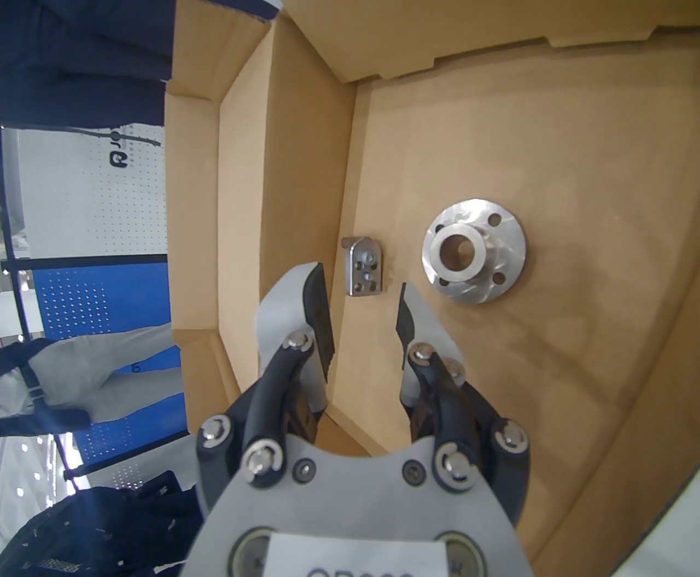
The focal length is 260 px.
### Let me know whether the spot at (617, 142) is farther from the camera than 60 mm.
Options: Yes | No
Yes

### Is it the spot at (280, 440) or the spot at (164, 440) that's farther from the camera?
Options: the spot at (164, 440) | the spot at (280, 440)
the spot at (164, 440)

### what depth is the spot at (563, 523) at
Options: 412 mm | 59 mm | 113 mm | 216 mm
113 mm

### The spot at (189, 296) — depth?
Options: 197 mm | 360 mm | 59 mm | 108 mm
360 mm

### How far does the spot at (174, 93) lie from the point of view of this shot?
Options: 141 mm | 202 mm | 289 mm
289 mm

